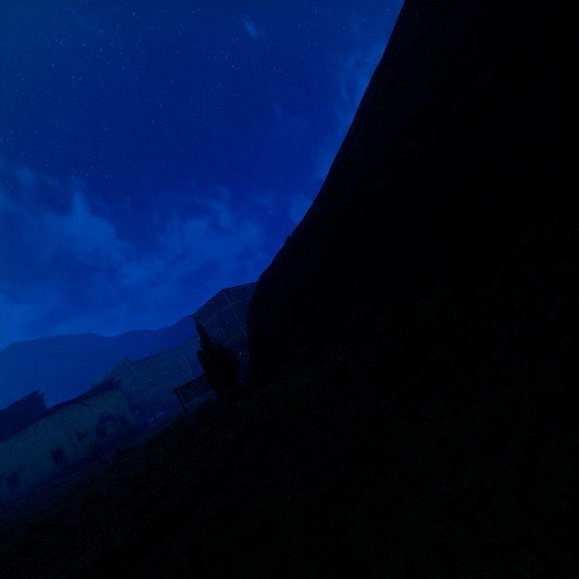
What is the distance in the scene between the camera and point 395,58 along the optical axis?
12773mm

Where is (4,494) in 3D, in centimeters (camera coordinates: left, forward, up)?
(3124, 3178, -2250)

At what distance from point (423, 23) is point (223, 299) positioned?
3345 cm

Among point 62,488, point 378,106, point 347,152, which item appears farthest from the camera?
point 62,488

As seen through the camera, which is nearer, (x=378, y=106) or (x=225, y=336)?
(x=378, y=106)

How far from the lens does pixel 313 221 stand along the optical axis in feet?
50.8

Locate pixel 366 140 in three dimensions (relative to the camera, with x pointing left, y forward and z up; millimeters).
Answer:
(-3730, 13961, 7177)

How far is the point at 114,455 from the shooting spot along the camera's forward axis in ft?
81.1

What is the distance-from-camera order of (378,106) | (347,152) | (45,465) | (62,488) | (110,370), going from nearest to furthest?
1. (378,106)
2. (347,152)
3. (62,488)
4. (45,465)
5. (110,370)

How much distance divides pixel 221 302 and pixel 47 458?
82.5 ft

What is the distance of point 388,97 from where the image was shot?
42.9 feet

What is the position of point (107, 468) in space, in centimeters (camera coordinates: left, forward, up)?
(1113, 1767, -1091)

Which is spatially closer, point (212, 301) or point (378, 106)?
point (378, 106)

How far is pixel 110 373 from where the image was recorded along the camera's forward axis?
56188 mm

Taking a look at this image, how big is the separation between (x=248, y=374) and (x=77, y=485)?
1276 centimetres

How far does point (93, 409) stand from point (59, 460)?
5.82m

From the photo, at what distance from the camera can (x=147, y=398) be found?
5284cm

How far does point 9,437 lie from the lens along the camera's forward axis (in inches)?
1272

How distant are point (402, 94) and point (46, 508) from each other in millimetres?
25755

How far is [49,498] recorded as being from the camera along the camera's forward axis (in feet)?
61.2

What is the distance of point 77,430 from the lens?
32.8 metres

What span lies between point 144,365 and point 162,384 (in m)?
5.09
